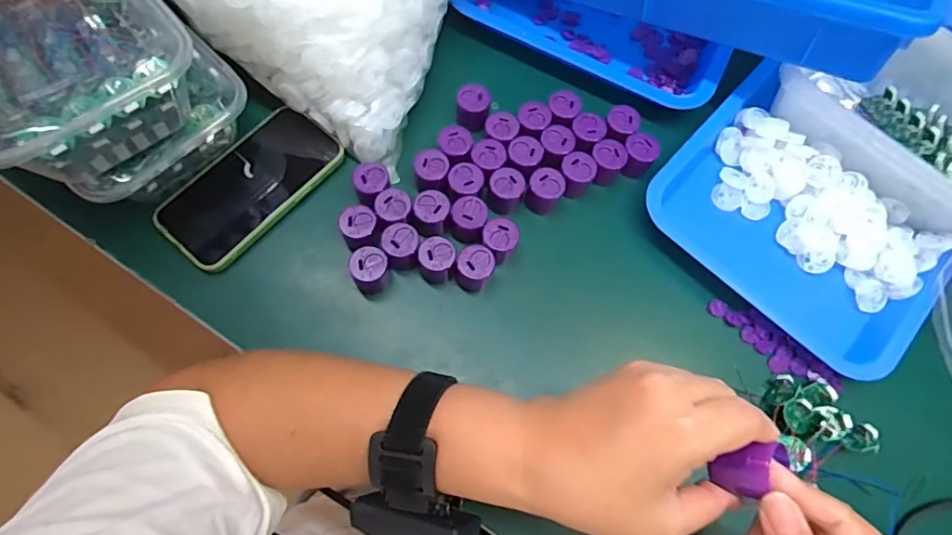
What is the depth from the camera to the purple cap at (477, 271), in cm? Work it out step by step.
Edge pixels: (475, 244), (475, 292)
True size across the line of sight: about 3.7 cm
Size in the image = 292 - 244 = 48 px
Focal length: about 520 px
Depth = focal length * true size / size in the image = 520 * 3.7 / 48 = 40.1 cm
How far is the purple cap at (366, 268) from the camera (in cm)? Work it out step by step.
Edge pixels: (368, 246), (368, 296)
True size across the line of sight: about 3.8 cm
Size in the image = 296 - 246 = 50 px
Depth = focal length * true size / size in the image = 520 * 3.8 / 50 = 39.5 cm
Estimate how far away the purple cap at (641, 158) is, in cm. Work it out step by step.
Edge pixels: (637, 132), (637, 178)
True size across the line of sight: about 3.9 cm
Size in the image = 178 - 132 = 46 px
Depth = focal length * true size / size in the image = 520 * 3.9 / 46 = 44.1 cm
